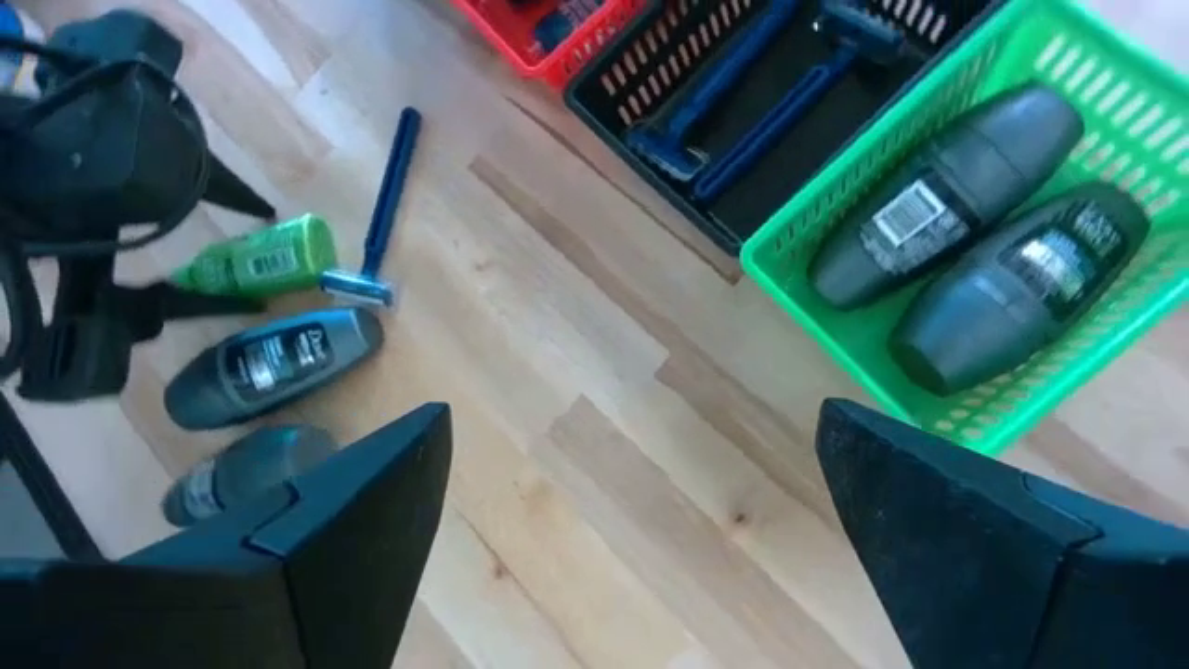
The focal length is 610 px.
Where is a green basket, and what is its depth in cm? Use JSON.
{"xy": [1046, 43], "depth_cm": 23.1}
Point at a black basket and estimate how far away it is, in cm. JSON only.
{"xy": [645, 64], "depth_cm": 28.4}
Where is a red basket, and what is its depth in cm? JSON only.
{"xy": [591, 36], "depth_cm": 27.1}
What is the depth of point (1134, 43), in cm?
21.1
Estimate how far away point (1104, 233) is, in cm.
22.9
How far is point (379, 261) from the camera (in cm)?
34.1
